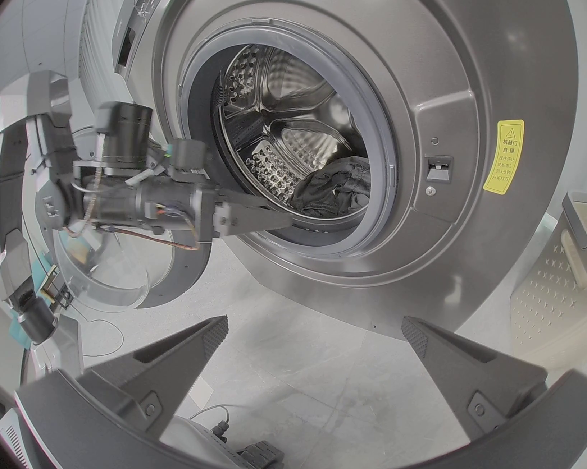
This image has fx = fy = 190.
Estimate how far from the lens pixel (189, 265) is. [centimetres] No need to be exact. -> 41 centimetres.
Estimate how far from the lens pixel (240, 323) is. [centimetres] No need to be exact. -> 61 centimetres.
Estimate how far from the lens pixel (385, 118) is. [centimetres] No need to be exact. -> 11 centimetres.
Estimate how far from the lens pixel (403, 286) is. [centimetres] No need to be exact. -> 23 centimetres.
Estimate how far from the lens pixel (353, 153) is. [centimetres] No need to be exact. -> 42 centimetres.
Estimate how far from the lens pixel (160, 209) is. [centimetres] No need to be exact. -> 16 centimetres.
